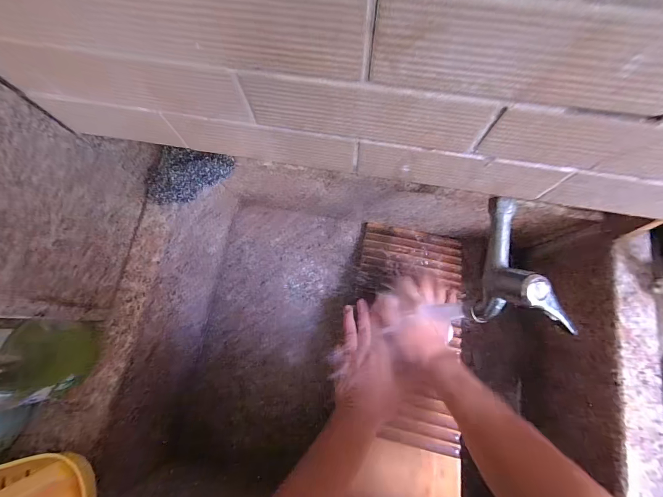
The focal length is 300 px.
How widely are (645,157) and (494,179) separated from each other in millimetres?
81

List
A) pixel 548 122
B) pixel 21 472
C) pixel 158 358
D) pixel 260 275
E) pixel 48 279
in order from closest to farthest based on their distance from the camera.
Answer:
pixel 548 122 → pixel 48 279 → pixel 21 472 → pixel 158 358 → pixel 260 275

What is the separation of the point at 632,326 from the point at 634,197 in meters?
0.19

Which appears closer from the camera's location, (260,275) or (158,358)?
(158,358)

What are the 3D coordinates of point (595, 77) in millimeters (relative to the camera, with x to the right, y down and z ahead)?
(120, -78, 136)

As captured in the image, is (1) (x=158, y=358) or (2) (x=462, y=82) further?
(1) (x=158, y=358)

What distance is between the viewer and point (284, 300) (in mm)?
565

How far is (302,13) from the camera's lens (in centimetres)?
13.4

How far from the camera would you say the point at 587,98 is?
0.484 feet

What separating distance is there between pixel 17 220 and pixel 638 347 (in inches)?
23.75

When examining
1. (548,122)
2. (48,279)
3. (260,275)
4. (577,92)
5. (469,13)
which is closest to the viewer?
(469,13)

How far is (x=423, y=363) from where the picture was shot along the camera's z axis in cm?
39.5

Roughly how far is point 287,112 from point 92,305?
30.6 cm

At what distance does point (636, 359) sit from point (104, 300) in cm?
58.4

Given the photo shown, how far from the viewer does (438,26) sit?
127 millimetres

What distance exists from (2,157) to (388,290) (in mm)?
438

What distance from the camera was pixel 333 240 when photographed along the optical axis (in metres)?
0.59

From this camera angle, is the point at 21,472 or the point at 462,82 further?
the point at 21,472

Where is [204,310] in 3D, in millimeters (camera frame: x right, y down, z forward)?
(-229, 111, 540)

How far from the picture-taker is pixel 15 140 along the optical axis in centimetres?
24.0

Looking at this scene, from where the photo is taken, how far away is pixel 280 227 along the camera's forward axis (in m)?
0.61

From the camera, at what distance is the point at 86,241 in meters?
0.31

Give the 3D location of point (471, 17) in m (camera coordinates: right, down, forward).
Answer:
(0.057, -0.094, 0.122)
